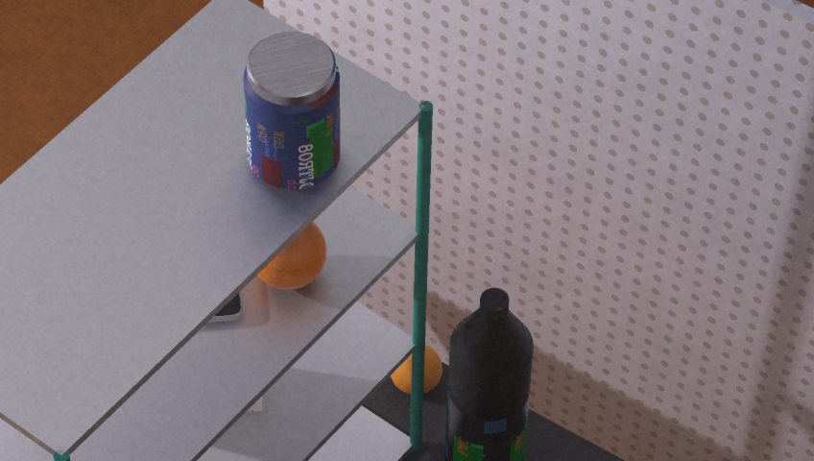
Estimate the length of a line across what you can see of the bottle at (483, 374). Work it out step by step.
True span ≈ 8.6 cm
Edge pixels: (448, 373), (529, 377)
Apparent span = √((529 - 448)² + (377 - 373)²) = 81 px
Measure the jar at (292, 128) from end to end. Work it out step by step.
True span ≈ 14.8 cm
Edge pixels: (291, 32), (293, 188)
Apparent span = √((293 - 291)² + (188 - 32)²) = 156 px
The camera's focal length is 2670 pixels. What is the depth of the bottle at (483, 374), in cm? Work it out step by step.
Depth = focal length × true span / apparent span = 2670 × 8.6 / 81 = 283.5 cm
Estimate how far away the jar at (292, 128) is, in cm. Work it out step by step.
Depth = focal length × true span / apparent span = 2670 × 14.8 / 156 = 253.3 cm
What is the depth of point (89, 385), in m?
2.338
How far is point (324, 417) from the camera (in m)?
2.779
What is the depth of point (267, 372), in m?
2.582
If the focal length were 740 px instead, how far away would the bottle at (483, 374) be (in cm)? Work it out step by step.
Depth = focal length × true span / apparent span = 740 × 8.6 / 81 = 78.6 cm
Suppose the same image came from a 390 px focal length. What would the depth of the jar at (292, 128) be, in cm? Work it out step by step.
Depth = focal length × true span / apparent span = 390 × 14.8 / 156 = 37.0 cm
